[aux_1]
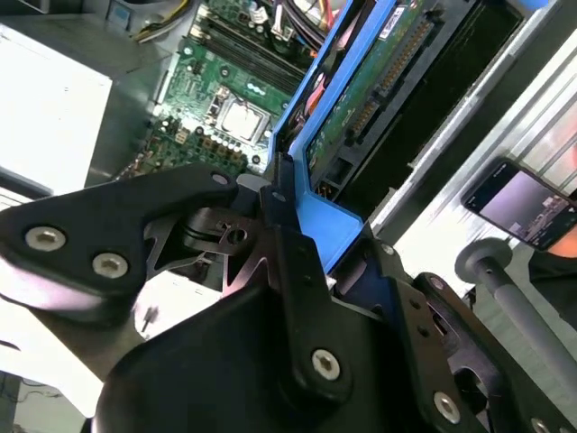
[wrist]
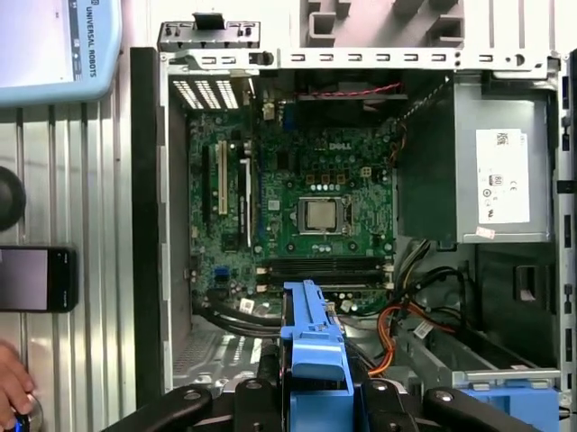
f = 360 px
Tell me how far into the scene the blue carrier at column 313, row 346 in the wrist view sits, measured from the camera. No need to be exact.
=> 12 centimeters
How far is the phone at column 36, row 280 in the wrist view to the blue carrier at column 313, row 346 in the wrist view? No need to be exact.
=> 43 centimeters
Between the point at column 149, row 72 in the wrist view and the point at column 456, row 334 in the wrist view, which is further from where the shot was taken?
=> the point at column 456, row 334 in the wrist view
